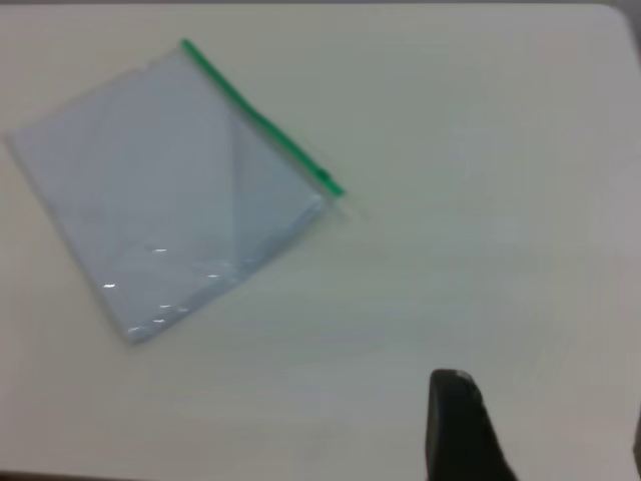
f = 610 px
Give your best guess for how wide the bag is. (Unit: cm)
22.9 centimetres
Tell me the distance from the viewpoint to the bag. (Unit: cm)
60.3 centimetres
